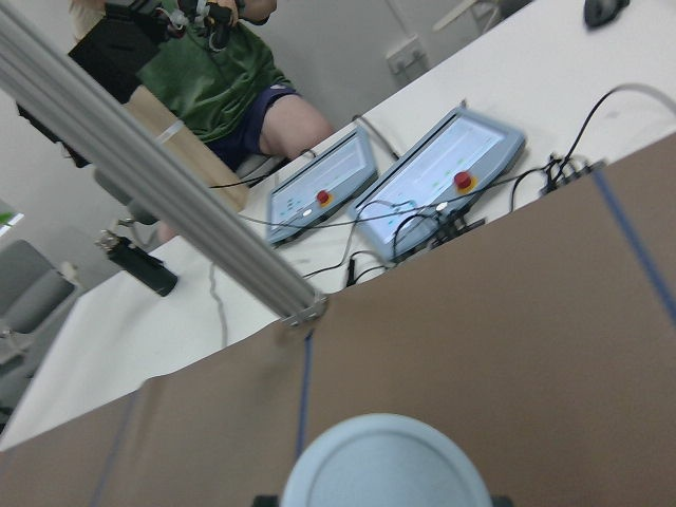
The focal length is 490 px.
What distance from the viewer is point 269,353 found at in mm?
709

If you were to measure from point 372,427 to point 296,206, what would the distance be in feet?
3.136

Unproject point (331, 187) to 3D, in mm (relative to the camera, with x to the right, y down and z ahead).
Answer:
(-18, -141, 1067)

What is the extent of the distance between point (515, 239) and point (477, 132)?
1.163 ft

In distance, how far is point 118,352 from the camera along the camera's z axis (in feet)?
4.190

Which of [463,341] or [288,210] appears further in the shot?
[288,210]

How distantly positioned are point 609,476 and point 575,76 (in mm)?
695

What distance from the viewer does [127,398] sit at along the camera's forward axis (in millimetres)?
878

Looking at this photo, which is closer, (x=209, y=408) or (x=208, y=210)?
(x=208, y=210)

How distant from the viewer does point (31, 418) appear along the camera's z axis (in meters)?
1.343

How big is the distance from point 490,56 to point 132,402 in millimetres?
988

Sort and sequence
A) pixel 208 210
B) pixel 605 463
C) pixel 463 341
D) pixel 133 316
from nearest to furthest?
pixel 605 463 → pixel 463 341 → pixel 208 210 → pixel 133 316

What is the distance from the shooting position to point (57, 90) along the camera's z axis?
464 mm

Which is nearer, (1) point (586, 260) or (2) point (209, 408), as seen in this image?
(1) point (586, 260)

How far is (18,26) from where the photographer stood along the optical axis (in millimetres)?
434

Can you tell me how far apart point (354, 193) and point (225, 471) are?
58.8cm

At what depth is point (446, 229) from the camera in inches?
27.91

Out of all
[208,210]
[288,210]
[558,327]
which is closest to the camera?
[558,327]

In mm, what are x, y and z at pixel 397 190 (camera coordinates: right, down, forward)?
(108, -113, 900)

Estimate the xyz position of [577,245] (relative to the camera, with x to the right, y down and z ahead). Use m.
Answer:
(0.247, -0.007, 0.507)

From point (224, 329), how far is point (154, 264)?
37.2cm

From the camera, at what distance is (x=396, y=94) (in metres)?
1.208

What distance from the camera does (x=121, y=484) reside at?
72.8 cm
